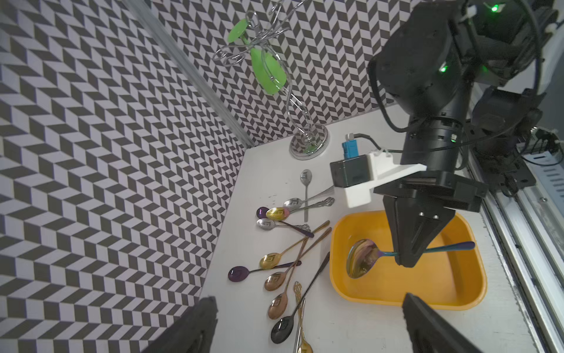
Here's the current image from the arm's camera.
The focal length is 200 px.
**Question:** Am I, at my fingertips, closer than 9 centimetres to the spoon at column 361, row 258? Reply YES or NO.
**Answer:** NO

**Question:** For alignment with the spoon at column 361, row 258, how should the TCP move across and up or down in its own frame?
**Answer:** right 7.5 centimetres; down 8.4 centimetres

